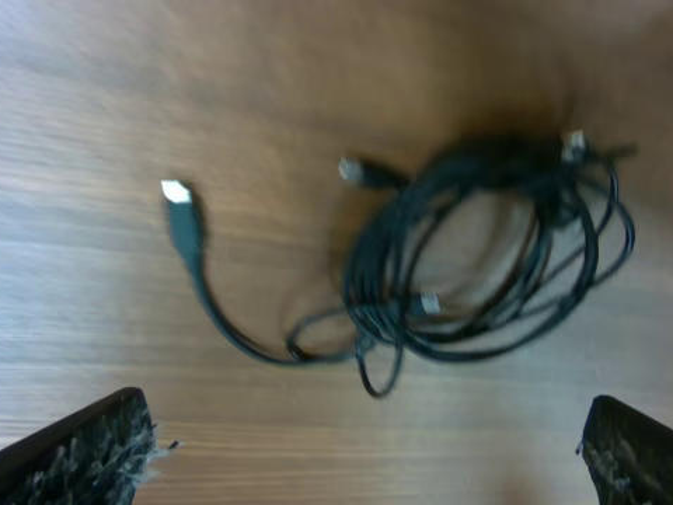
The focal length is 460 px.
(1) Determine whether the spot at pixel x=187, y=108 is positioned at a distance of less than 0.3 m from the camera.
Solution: yes
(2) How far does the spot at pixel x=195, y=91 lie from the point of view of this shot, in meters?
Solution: approximately 0.174 m
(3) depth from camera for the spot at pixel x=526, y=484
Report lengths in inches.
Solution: approximately 14.3 in
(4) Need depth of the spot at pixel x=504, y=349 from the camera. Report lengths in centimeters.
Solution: approximately 27.4 cm
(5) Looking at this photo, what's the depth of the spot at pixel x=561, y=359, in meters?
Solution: approximately 0.289 m
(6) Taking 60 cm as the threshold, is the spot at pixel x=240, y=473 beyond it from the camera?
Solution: no
